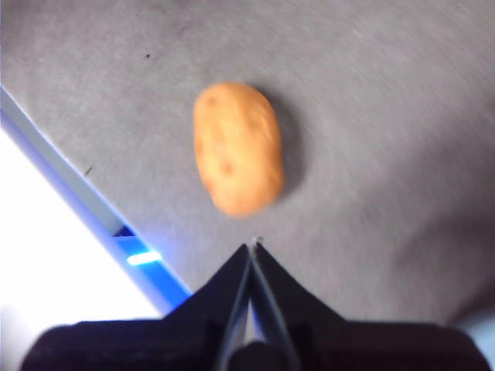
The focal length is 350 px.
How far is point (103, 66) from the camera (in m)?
0.293
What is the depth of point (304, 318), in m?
0.080
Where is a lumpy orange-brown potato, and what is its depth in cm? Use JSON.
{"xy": [237, 146], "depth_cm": 22.5}
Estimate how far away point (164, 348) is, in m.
0.053
